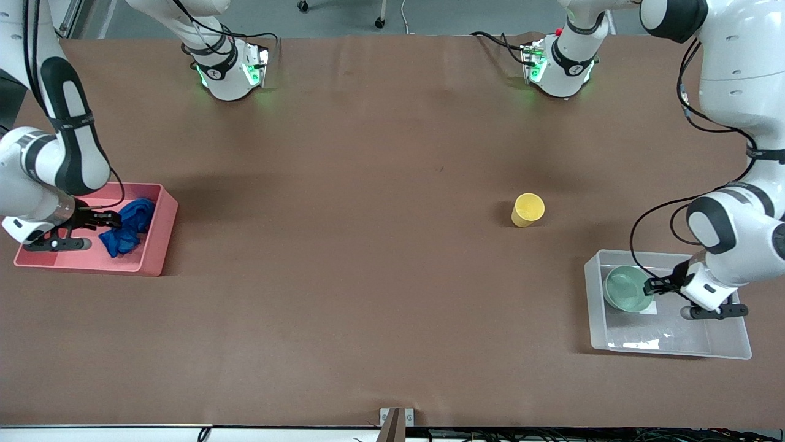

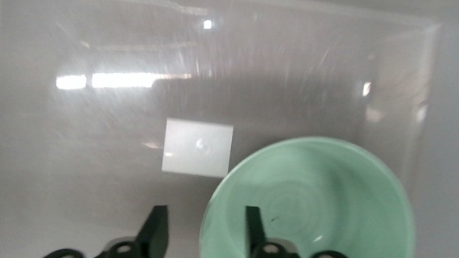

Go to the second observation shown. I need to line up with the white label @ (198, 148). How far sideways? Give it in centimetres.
left 0.8 cm
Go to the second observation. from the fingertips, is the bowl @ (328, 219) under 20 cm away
yes
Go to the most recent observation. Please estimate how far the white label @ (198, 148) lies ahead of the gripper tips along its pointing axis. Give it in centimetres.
5.3 cm
